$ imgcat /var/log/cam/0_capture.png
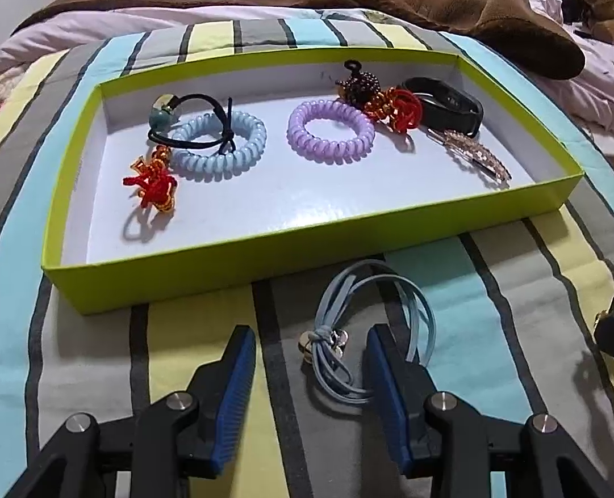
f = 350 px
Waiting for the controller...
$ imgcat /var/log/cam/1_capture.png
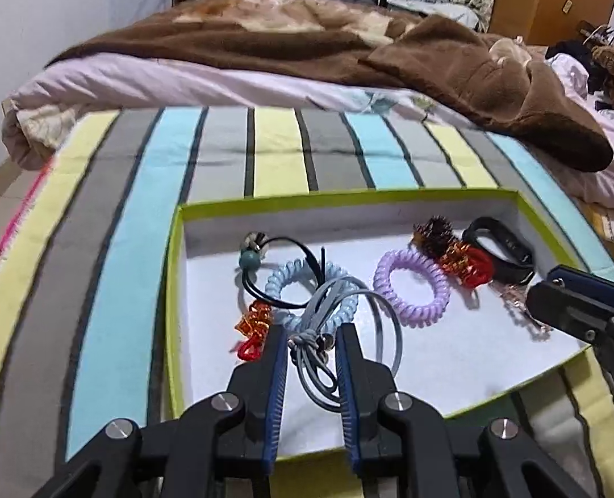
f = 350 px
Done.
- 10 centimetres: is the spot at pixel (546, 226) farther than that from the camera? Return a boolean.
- true
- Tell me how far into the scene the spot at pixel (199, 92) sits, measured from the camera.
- around 48.7 centimetres
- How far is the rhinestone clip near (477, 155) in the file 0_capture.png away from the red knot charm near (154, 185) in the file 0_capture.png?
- around 18.8 centimetres
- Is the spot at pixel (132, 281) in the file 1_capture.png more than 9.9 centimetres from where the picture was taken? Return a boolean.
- true
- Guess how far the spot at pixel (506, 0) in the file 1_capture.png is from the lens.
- around 154.5 centimetres
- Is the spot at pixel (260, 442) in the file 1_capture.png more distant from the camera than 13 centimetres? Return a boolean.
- false
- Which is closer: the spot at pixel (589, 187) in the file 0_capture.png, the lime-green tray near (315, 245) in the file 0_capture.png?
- the lime-green tray near (315, 245) in the file 0_capture.png
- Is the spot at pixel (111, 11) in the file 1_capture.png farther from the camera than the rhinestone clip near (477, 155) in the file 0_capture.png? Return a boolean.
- true
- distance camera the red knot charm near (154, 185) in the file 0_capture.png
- around 14.9 centimetres
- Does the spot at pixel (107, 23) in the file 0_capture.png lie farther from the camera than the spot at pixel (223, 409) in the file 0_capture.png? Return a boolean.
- true
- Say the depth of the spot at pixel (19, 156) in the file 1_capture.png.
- around 49.4 centimetres
